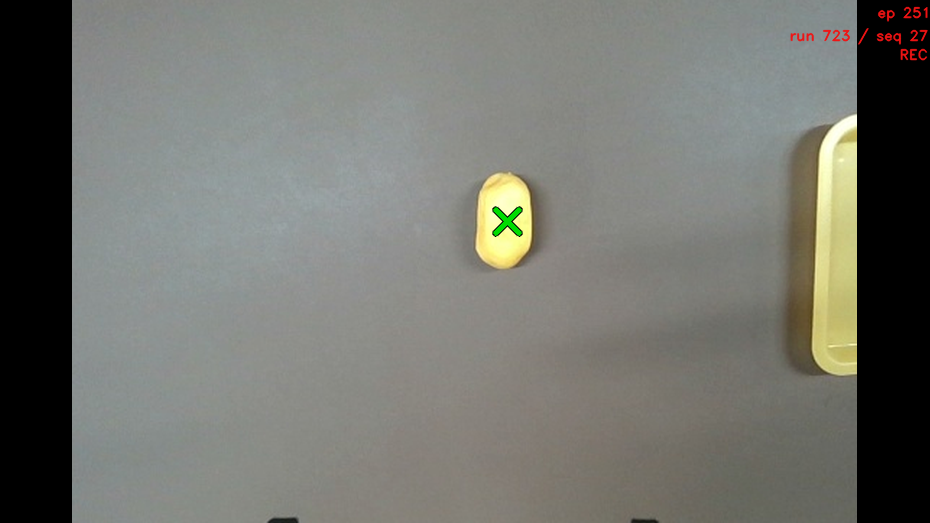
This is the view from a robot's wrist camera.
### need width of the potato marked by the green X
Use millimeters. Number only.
54

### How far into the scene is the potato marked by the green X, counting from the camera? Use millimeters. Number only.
527

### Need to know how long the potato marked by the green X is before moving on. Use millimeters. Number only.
92

